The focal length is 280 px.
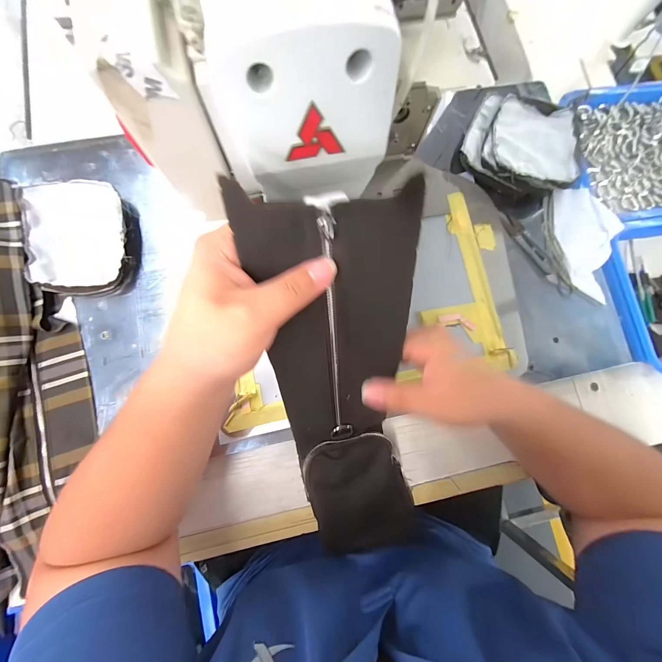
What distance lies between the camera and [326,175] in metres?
0.210

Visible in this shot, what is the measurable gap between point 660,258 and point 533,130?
27.2cm

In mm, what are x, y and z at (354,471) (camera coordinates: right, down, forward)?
(27, 165, 327)

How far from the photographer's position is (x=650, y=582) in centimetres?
23.3

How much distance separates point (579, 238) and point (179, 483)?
565 millimetres

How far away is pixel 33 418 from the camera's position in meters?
0.328

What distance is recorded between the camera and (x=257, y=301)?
166mm

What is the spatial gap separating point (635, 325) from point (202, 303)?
541mm

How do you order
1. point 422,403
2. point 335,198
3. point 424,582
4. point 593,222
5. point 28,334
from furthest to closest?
1. point 593,222
2. point 28,334
3. point 424,582
4. point 422,403
5. point 335,198

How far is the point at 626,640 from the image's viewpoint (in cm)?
21.8

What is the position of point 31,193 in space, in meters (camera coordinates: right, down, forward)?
(-0.366, -0.168, 0.342)

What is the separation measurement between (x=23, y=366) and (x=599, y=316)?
736mm

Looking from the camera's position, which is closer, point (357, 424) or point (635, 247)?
point (357, 424)

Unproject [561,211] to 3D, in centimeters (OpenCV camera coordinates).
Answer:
(32.7, -16.9, 39.7)

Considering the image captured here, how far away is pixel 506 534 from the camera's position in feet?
2.784

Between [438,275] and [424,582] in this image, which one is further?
[438,275]

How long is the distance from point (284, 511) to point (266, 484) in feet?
0.129

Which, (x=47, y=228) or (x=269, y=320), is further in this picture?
(x=47, y=228)

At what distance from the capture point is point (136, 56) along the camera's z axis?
0.406 ft

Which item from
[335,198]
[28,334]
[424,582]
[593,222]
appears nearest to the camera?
[335,198]

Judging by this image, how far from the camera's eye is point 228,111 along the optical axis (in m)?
0.154

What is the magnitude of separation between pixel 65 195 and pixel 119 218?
67mm

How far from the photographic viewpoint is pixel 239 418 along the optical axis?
33.8cm
